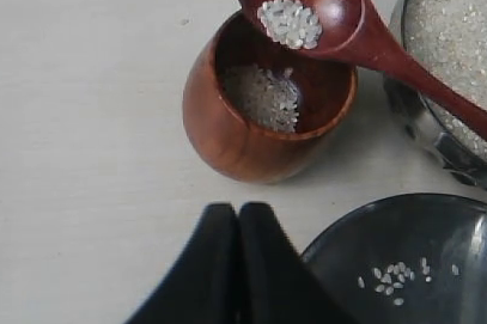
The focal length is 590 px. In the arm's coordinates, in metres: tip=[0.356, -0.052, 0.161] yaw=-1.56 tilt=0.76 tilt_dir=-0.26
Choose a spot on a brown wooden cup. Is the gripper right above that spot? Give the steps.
Brown wooden cup: at (263, 102)
Going straight down, the gripper lands at: (140, 288)
Gap right in the image ≈ 0.054 m
Gap up in the image ≈ 0.089 m
Image right, in the arm's axes = (cos(yaw), sin(yaw)) = (cos(-1.56), sin(-1.56)) = (0.011, -1.000)
Image up, in the arm's axes = (-sin(yaw), cos(yaw)) = (1.000, 0.011)
Move = gap right * image right + gap up * image up = 0.054 * (0.011, -1.000) + 0.089 * (1.000, 0.011) = (0.090, -0.053) m
New position = tip + move = (0.356, -0.052) + (0.090, -0.053) = (0.446, -0.105) m
Length of the move = sqrt(0.090^2 + (-0.053)^2) = 0.104 m
Lined up (within 0.02 m)? 0.104 >= 0.02, so no
